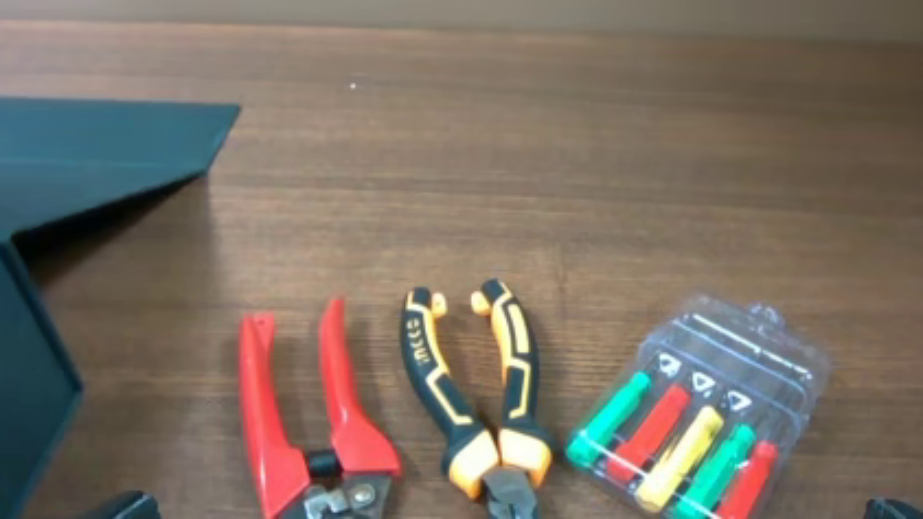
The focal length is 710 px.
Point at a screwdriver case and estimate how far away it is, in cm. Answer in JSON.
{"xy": [682, 441], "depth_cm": 27.7}
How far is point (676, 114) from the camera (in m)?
0.497
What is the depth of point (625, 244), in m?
0.387
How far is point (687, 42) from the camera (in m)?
0.591
